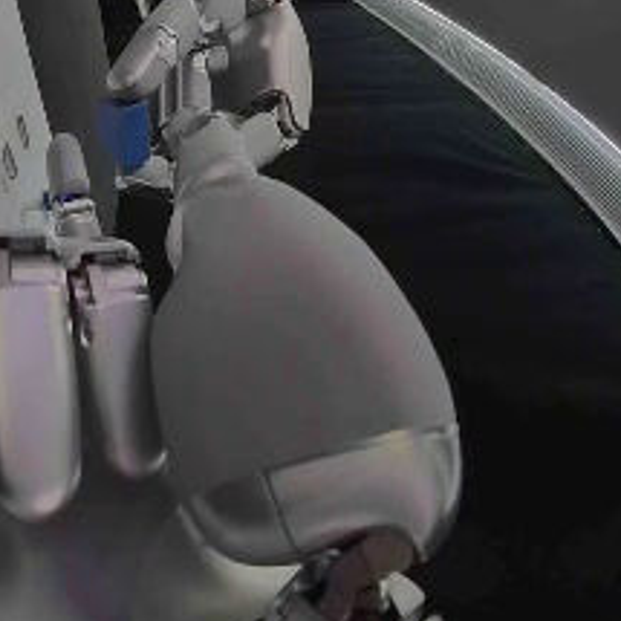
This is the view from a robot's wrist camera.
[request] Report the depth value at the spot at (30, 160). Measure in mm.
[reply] around 259 millimetres
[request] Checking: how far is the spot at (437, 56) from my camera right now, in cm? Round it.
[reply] around 192 centimetres
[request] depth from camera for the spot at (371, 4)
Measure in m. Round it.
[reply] around 2.40 metres
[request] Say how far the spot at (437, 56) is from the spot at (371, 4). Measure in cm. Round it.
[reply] around 81 centimetres
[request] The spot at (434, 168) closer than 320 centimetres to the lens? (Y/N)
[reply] Y
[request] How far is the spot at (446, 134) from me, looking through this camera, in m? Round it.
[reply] around 1.48 metres
